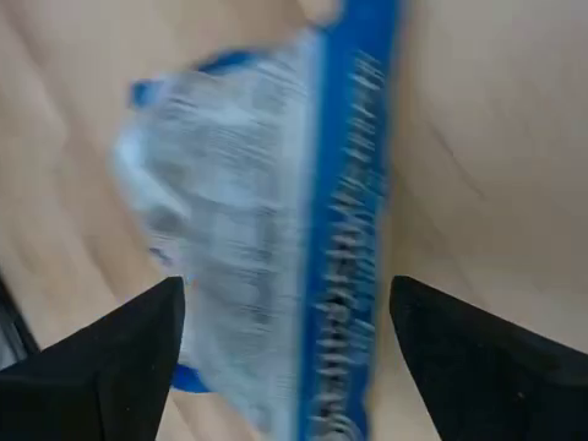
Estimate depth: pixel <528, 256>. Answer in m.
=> About 0.111 metres
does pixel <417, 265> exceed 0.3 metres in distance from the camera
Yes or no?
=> No
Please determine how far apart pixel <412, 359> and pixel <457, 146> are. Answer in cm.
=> About 5.8 centimetres
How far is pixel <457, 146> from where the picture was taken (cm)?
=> About 11.2 centimetres
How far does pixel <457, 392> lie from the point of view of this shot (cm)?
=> About 8.1 centimetres
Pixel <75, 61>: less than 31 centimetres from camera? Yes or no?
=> Yes
